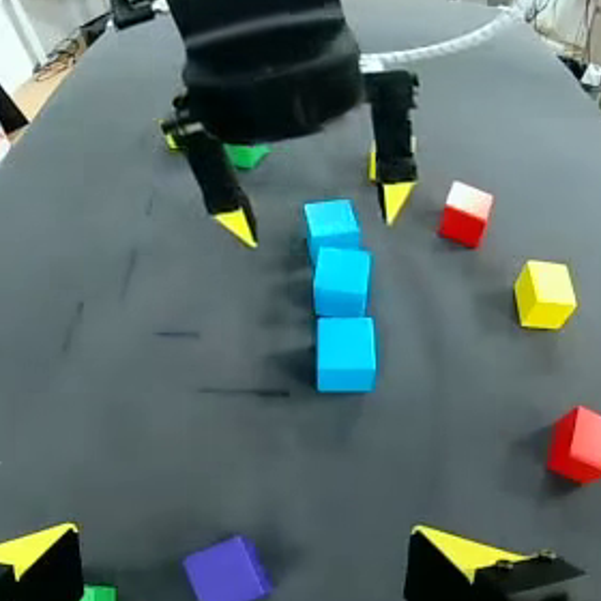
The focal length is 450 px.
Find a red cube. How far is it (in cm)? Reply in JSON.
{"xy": [587, 434], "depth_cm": 18.3}
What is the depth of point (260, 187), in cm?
33.0
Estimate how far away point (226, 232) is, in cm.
31.4
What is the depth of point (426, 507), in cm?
21.3
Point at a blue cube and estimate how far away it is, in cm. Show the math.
Location: (346, 363)
Endpoints: (346, 318), (346, 391)
Size in pixels = 391 - 318 = 73 px
Actual size ~ 3.8 cm
Distance from the camera = focal length * actual size / size in pixels = 450 * 3.8 / 73 = 23.4 cm
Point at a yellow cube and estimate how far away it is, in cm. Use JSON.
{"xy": [548, 303], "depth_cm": 21.9}
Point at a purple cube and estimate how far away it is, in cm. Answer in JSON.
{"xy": [228, 578], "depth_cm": 18.8}
